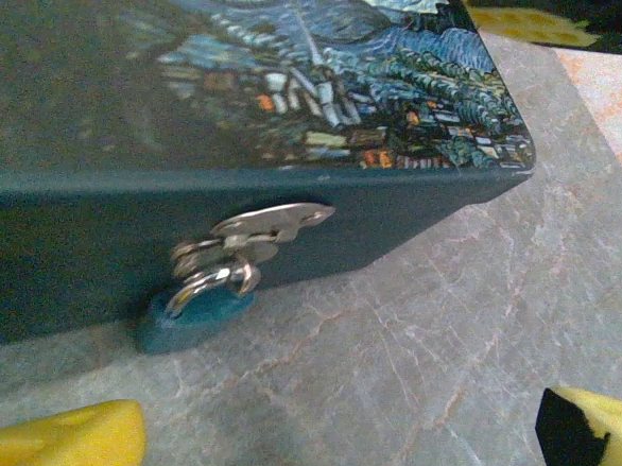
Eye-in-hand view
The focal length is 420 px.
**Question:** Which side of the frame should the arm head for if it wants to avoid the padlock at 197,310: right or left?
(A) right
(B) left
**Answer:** A

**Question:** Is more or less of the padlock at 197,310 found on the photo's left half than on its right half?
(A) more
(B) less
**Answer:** A

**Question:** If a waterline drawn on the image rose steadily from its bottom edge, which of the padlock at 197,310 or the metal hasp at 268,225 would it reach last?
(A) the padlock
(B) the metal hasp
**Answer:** B

